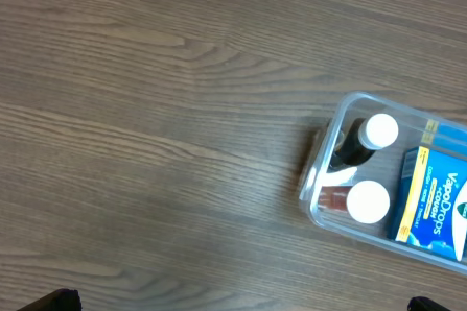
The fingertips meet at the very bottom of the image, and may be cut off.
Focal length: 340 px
Query: In which lateral direction, left or right, does the container near column 436, row 134 sit relative to the gripper?
Result: The answer is right.
Query: How far is the container near column 436, row 134 from me, looking through this camera? In cm, please.
Result: 36.0 cm, roughly.
